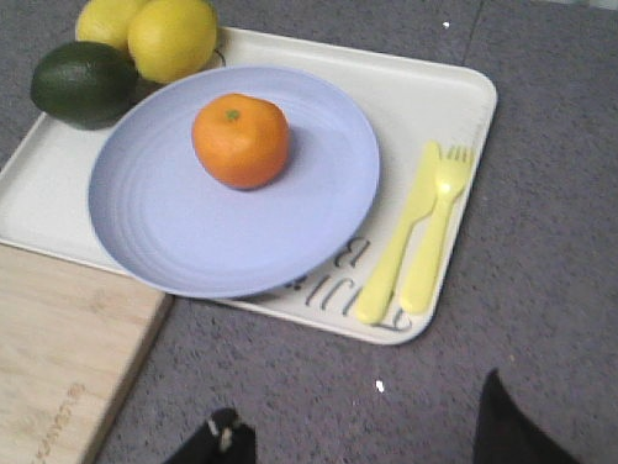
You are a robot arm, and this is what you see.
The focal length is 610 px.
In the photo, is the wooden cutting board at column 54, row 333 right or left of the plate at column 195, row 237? left
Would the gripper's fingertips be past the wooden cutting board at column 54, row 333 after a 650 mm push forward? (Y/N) Y
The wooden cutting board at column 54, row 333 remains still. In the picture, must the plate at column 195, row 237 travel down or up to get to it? down
